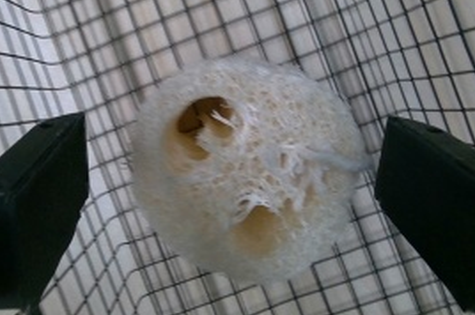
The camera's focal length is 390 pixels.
> The loofah seen at (250,160) width?
5.7 centimeters
> What's the range from the camera to the loofah seen at (250,160)?
9.9 centimeters
